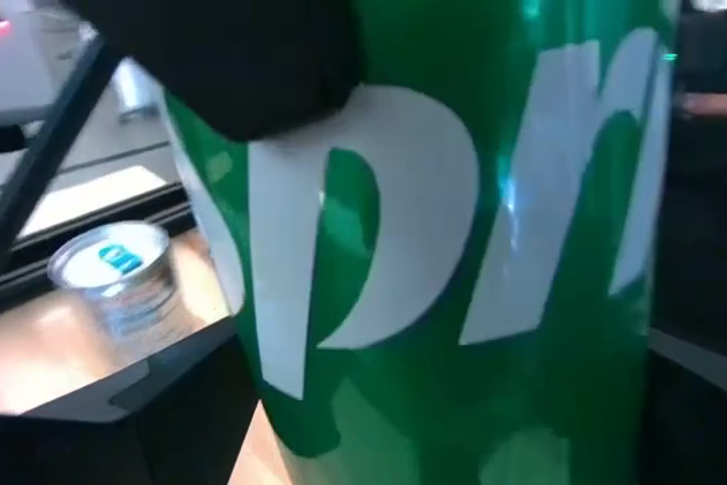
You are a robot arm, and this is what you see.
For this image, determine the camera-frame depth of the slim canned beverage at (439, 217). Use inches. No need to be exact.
2

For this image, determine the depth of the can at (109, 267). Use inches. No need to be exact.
8

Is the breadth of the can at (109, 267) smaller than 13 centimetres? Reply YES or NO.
YES.

